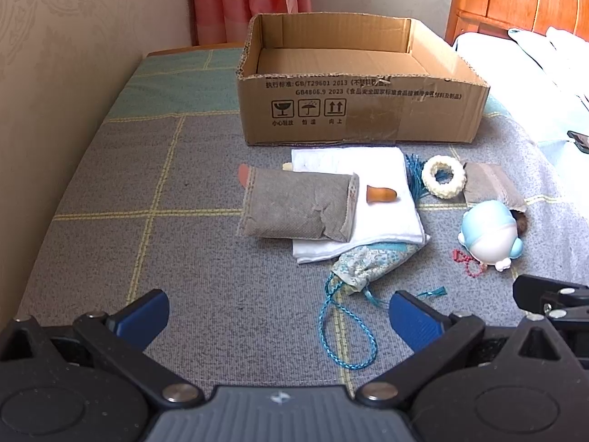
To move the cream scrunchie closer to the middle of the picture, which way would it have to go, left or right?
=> left
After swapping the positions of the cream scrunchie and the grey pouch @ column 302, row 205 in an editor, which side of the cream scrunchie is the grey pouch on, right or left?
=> right
